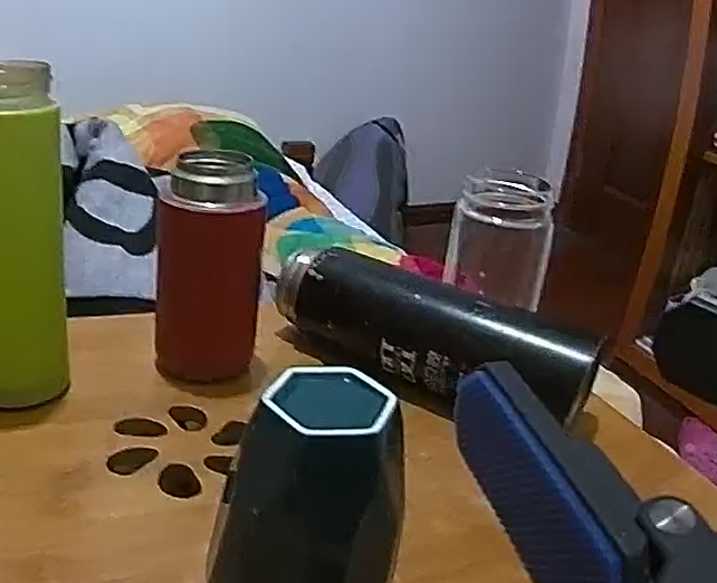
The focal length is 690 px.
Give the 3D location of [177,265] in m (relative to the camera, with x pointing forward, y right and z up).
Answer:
(0.369, -0.100, 0.014)

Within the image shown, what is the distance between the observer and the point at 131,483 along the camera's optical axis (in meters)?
0.305

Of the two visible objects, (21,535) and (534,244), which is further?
(534,244)

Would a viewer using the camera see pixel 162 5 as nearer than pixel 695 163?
No

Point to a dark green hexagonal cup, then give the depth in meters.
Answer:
(305, 512), 0.219 meters

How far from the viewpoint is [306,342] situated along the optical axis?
0.465m

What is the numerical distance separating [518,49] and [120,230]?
2.175 m

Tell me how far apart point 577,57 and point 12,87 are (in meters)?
2.663

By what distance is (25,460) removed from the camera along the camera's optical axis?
302mm

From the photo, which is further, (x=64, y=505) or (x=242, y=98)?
(x=242, y=98)

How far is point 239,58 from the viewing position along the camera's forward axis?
1.930 metres

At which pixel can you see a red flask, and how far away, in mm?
(210, 266), 370 mm

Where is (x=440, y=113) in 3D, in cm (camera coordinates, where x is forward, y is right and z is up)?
(238.5, 30.6, 61.7)

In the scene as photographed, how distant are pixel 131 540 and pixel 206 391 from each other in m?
0.130

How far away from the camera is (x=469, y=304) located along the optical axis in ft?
1.320

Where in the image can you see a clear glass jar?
(500, 244)

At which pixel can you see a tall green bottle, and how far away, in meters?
(3, 236), 0.300 meters

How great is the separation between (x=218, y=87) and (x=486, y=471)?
197.7 centimetres

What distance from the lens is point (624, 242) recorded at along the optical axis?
250.9 centimetres

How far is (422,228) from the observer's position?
2515 millimetres

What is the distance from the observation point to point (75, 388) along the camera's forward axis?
0.369 metres

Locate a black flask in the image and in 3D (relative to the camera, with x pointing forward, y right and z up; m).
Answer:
(442, 336), at (0.395, 0.049, -0.026)
